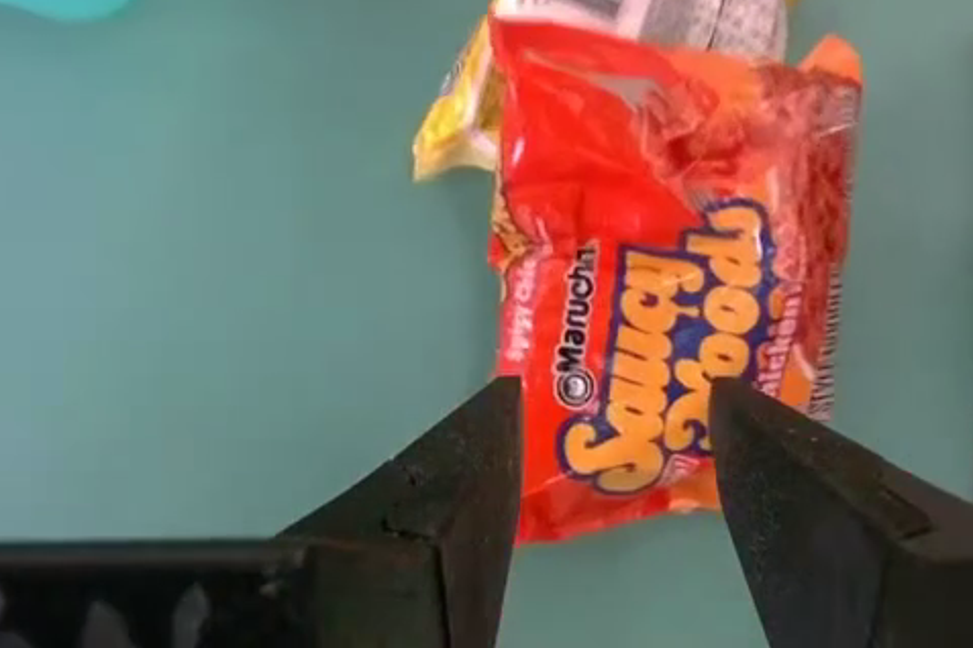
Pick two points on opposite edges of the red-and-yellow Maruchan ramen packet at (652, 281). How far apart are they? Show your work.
Real size: about 10.0 cm
Edges: (502, 280), (837, 283)
Size in pixels = sqrt((837 - 502)^2 + (283 - 280)^2) = 335 px
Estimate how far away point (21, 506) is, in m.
0.180
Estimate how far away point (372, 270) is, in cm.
21.1
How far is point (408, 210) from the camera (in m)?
0.216
